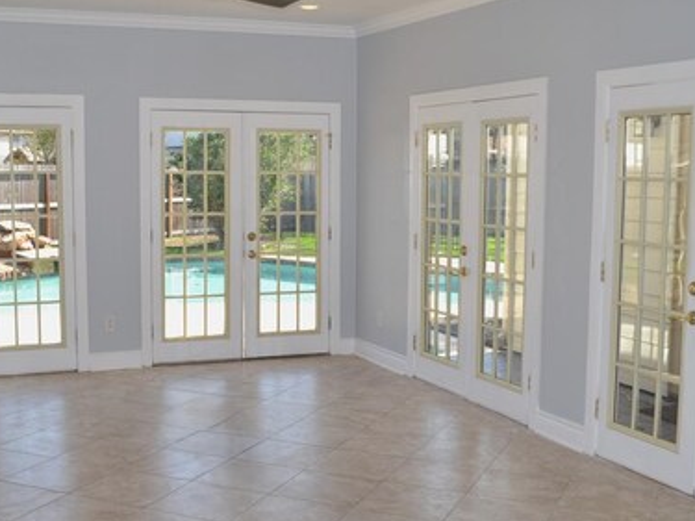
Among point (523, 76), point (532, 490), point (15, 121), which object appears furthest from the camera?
point (15, 121)

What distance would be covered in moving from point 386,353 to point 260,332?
105cm

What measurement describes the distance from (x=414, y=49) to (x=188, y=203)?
82.5 inches

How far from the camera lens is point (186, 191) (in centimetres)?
742

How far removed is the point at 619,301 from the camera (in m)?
5.10

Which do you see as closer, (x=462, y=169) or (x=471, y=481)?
(x=471, y=481)

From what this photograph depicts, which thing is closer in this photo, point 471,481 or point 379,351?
point 471,481

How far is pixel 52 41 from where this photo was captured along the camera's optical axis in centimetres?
692

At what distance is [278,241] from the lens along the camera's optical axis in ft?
25.4

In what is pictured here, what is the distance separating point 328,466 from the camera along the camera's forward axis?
4986 millimetres

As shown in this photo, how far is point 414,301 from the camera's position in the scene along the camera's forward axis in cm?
707

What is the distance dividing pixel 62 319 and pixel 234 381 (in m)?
1.43

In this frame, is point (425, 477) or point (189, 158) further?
point (189, 158)

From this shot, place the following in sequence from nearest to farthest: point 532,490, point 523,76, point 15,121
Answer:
point 532,490
point 523,76
point 15,121

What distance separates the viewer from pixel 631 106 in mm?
4949

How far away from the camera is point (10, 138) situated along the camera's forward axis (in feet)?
22.6

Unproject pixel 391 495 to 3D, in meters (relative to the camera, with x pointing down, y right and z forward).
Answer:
(1.13, 0.21, 4.54)

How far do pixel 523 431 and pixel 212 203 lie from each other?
3.13 metres

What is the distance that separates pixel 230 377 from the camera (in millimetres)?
7093

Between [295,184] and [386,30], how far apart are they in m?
1.41

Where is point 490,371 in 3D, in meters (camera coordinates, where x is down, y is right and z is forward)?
(0.73, 0.93, 6.27)

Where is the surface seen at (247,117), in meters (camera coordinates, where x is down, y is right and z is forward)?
(-1.13, -0.79, 7.51)

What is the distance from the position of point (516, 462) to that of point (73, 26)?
4437 mm
